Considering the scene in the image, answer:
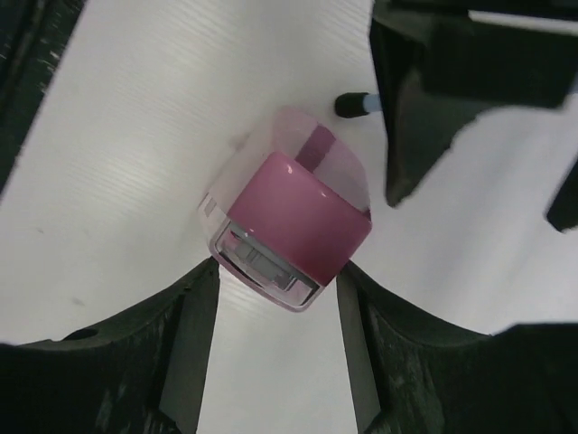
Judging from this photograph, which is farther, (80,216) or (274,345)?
(274,345)

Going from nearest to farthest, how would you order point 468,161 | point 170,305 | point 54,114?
point 170,305 < point 54,114 < point 468,161

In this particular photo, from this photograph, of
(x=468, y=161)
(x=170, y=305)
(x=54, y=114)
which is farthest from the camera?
(x=468, y=161)

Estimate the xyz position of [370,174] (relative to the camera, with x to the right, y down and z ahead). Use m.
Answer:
(0.068, -0.038, 0.304)

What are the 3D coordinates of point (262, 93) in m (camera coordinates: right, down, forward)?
(-0.023, -0.100, 0.284)

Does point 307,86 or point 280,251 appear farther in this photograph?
point 307,86

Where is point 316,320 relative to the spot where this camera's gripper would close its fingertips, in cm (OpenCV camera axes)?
(2.9, 7.3, 17.4)

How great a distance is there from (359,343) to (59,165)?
0.284 m

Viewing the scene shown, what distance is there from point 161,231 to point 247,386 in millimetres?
165

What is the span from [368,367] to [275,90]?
0.243 meters

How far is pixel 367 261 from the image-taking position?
0.317m

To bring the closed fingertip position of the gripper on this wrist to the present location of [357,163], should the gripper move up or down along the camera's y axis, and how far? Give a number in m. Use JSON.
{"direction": "up", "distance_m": 0.067}

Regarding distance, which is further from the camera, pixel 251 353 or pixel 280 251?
pixel 251 353

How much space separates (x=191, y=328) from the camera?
0.107 meters

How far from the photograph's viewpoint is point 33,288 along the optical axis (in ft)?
0.970

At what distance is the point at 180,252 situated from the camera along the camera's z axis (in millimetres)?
301

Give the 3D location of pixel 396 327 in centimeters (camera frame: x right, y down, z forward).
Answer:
(2.3, 2.4, 7.7)

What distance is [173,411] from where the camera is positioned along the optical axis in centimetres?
9.0

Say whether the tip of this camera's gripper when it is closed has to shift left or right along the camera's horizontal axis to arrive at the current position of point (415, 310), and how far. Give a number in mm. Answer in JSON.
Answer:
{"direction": "right", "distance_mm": 38}

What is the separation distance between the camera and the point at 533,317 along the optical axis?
0.343 meters

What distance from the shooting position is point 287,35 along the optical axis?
27.8 cm

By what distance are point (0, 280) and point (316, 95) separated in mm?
304

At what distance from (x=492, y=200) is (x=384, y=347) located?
0.296m

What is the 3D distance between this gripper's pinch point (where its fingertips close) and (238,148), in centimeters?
16.5

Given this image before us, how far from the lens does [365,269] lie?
319mm

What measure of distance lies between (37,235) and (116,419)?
0.285 metres

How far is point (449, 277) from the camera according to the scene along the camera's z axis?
32.7cm
